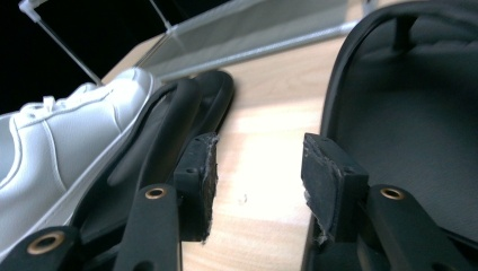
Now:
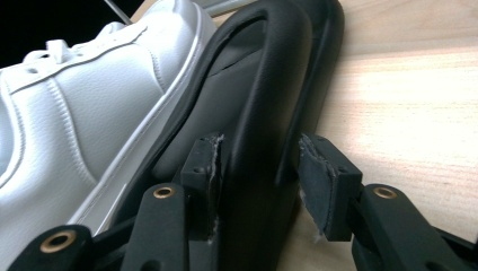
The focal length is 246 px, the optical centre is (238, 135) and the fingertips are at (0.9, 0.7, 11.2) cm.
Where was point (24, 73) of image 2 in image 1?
[26, 117]
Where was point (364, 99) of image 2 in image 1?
[239, 133]
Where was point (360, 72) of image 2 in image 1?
[239, 117]
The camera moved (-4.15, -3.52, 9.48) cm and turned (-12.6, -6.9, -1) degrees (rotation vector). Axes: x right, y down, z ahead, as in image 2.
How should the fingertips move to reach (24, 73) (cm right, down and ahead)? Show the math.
Same point in image 1: (26, 117)
Lens distortion: small
Without the rotation = (26, 117) rotated by (12.6, 6.9, 1) degrees = (67, 62)
Disparity in x = 67 − 24 = 43 px
Pixels from centre = 67 − 238 = -171 px
Depth = (focal length × move right − pixels from centre × move ahead) / disparity = (246 × (-4.15) − (-171) × 9.48) / 43 = (-1020.9 − (-1621.08)) / 43 = 600.18 / 43 = 14.0 cm
Right of the camera = (x − centre x) × depth / focal length = (24 − 238) × 14.0 / 246 = -12.2 cm
Down from the camera = (y − centre y) × depth / focal length = (73 − 135) × 14.0 / 246 = -3.5 cm
From the fingertips = (right, down, depth) − fingertips = (-12.2, -3.5, 14.0) − (0.9, 0.7, 11.2) = (-13.1, -4.2, 2.8) cm
Between the fingers? no
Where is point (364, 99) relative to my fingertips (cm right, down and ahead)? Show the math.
Same point in image 1: (239, 133)
Lens distortion: small
Without the rotation = (239, 133) rotated by (12.6, 6.9, 1) degrees = (270, 78)
Disparity in x = 270 − 364 = -94 px
Pixels from centre = 270 − 238 = 32 px
Depth = (focal length × move right − pixels from centre × move ahead) / disparity = (246 × (-4.15) − 32 × 9.48) / (-94) = (-1020.9 − 303.36) / (-94) = -1324.26 / (-94) = 14.1 cm
Right of the camera = (x − centre x) × depth / focal length = (364 − 238) × 14.1 / 246 = 7.2 cm
Down from the camera = (y − centre y) × depth / focal length = (99 − 135) × 14.1 / 246 = -2.1 cm
From the fingertips = (right, down, depth) − fingertips = (7.2, -2.1, 14.1) − (0.9, 0.7, 11.2) = (6.3, -2.8, 2.9) cm
Between the fingers? no
